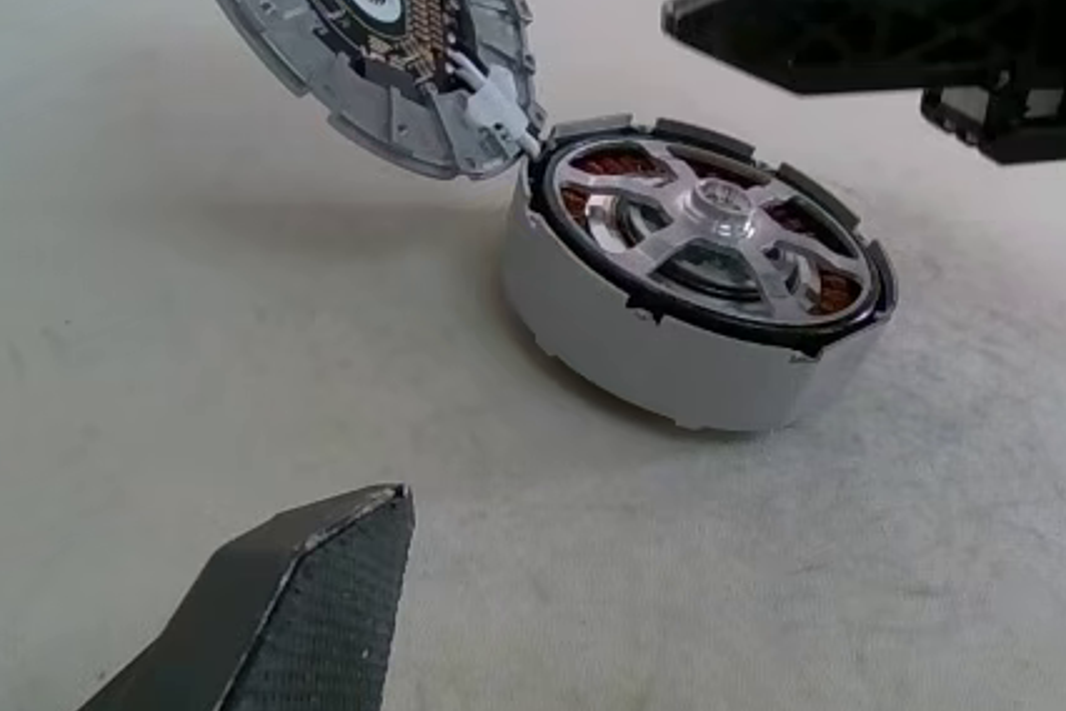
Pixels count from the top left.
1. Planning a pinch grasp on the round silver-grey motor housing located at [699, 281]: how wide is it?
Looks like 8.5 cm.
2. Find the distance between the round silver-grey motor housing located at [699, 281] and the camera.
20.5 cm or so.
